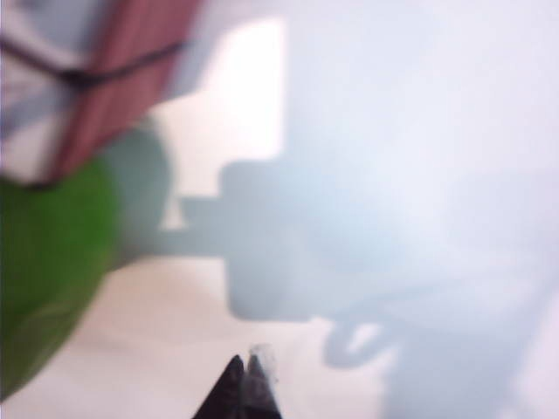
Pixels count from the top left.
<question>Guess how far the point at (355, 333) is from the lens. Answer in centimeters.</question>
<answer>15.6 centimeters</answer>
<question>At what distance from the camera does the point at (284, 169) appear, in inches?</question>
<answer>4.9 inches</answer>
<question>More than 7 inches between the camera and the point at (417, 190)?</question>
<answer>No</answer>
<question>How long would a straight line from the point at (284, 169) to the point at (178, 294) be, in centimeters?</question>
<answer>6.5 centimeters</answer>
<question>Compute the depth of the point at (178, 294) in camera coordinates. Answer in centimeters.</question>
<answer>15.0 centimeters</answer>
